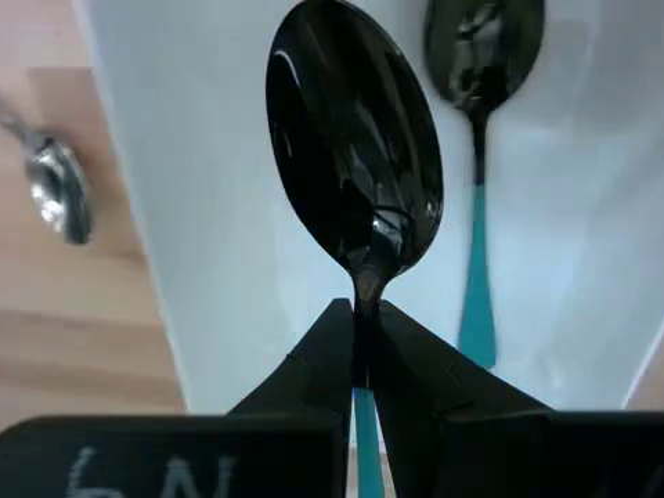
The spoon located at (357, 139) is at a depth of 9 cm.
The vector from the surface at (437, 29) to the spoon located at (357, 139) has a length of 7 cm.
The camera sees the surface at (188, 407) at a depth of 29 cm.
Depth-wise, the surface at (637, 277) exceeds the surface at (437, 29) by 3 cm.
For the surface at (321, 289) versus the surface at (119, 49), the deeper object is the surface at (321, 289).
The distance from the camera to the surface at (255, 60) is 16 cm.
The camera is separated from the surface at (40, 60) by 18 cm.
